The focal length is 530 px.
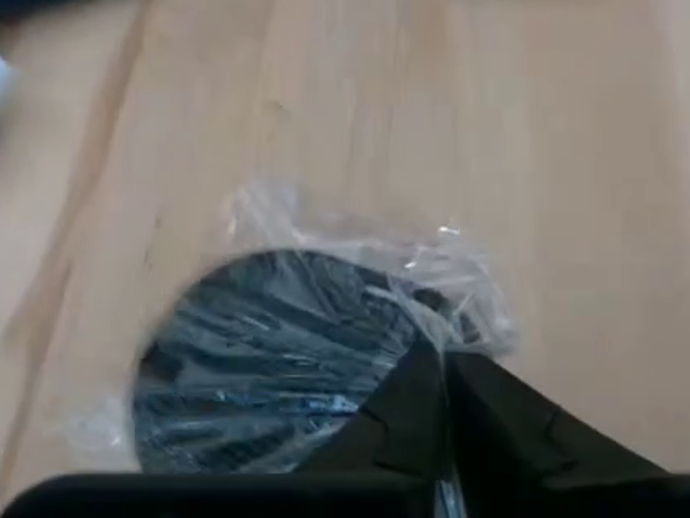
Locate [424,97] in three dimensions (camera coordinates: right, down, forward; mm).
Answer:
(28, -57, 187)

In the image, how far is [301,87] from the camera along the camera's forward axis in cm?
19.4

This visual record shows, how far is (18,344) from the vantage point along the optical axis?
0.535ft

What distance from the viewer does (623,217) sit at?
16.0 centimetres

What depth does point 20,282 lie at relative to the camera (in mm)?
172

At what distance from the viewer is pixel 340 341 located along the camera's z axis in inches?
5.75

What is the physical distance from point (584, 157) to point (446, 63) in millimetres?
61

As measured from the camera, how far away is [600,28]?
0.631ft

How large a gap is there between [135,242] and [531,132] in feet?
0.44

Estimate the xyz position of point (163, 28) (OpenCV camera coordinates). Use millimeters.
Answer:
(-70, -89, 214)

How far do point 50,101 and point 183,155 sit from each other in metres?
0.06

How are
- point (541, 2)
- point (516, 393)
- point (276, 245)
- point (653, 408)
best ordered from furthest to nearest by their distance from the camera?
point (541, 2) > point (276, 245) > point (653, 408) > point (516, 393)

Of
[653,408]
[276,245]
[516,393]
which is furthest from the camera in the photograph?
[276,245]

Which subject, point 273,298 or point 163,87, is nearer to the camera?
point 273,298

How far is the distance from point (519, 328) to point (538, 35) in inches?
4.51

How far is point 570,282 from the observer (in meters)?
0.15

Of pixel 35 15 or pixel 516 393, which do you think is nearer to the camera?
pixel 516 393

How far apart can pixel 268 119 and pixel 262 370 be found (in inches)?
3.57

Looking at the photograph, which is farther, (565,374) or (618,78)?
(618,78)

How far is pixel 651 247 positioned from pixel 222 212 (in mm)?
134

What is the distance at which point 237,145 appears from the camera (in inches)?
7.33

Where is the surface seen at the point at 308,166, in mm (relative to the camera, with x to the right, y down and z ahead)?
(-12, -30, 179)

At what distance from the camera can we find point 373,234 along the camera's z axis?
0.16 metres
